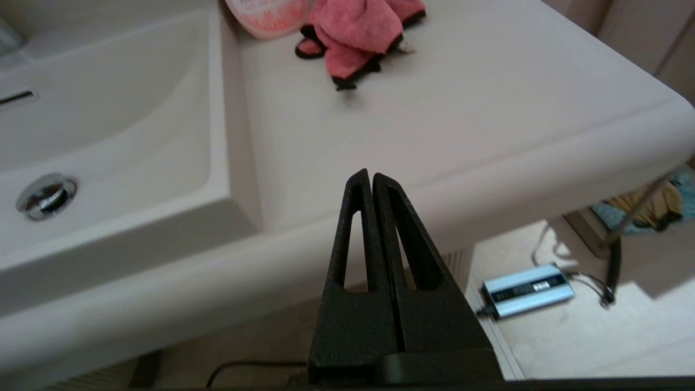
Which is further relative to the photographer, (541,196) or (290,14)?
(290,14)

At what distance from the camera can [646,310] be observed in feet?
2.956

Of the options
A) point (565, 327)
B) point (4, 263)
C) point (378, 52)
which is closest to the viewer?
point (4, 263)

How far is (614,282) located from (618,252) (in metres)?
0.090

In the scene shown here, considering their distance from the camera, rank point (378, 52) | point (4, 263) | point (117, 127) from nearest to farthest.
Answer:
point (4, 263)
point (378, 52)
point (117, 127)

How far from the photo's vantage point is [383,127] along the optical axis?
344 mm

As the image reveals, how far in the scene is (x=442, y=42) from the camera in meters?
0.405

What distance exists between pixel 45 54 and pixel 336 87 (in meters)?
0.412

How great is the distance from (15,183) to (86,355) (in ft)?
1.197

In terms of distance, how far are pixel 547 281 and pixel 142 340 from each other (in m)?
1.002

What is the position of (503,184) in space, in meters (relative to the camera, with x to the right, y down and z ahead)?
(0.126, -0.010, 0.285)

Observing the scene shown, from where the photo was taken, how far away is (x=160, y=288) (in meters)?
0.290

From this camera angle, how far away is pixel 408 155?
1.043 feet

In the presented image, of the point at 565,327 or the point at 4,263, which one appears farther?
the point at 565,327

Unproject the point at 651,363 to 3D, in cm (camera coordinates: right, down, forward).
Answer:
(73.6, 40.6, 84.1)

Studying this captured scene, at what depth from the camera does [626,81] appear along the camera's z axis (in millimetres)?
315

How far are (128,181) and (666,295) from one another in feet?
4.086

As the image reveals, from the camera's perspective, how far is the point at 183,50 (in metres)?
0.469

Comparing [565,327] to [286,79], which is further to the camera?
[565,327]

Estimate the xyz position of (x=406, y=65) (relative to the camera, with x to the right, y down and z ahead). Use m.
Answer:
(0.064, -0.148, 0.393)

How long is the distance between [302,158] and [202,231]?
116 mm

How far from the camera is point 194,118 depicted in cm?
45.2

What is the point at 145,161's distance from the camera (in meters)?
0.466
